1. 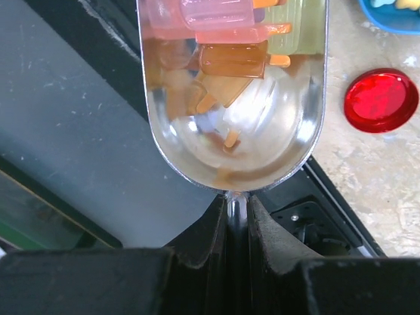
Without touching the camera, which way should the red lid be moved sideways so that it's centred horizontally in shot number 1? left
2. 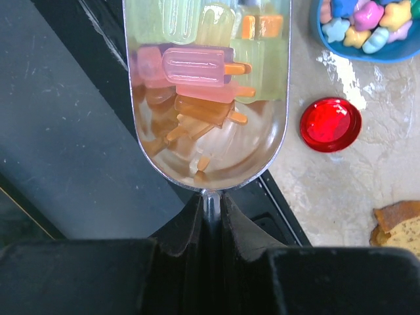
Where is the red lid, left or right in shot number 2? right
